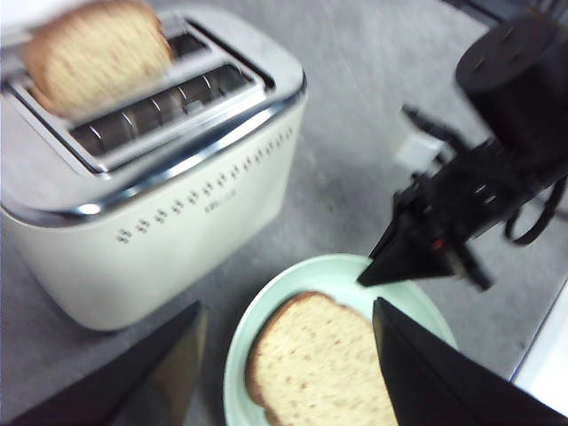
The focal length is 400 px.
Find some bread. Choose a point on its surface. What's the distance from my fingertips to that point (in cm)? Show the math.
Where the fingertips would meet: at (293, 310), depth ≈ 12.3 cm
Bread: at (85, 58), depth ≈ 28.0 cm
Ahead = object depth - fingertip depth = 28.0 - 12.3 = 15.7 cm
Right of the fingertips ≈ -14.3 cm
Down from the fingertips ≈ -13.7 cm
Total distance = √(ahead² + right² + down²) = √(15.7² + (-14.3)² + (-13.7)²) = 25.3 cm
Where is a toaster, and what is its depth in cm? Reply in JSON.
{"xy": [130, 194], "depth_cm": 24.6}
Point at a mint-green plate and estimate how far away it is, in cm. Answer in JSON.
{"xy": [330, 274], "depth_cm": 36.4}
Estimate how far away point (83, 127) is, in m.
0.277
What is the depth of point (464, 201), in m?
0.306
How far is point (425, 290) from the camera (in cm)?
45.4
